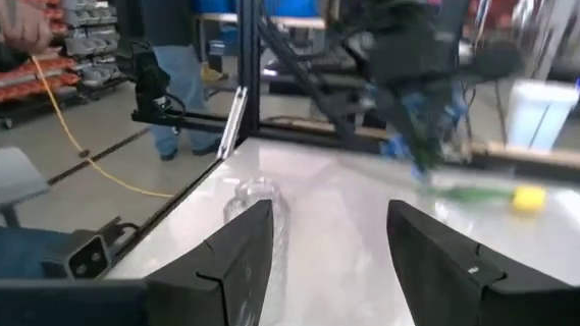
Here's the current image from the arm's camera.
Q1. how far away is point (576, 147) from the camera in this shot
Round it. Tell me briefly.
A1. Close to 3.0 m.

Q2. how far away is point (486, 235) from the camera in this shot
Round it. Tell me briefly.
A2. Close to 0.4 m.

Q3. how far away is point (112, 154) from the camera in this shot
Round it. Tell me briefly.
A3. Close to 2.5 m.

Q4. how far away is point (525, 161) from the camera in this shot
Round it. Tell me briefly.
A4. Close to 0.6 m.

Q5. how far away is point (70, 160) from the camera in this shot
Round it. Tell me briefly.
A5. Close to 2.4 m.

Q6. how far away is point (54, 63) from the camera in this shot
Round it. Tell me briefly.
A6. Close to 3.3 m.

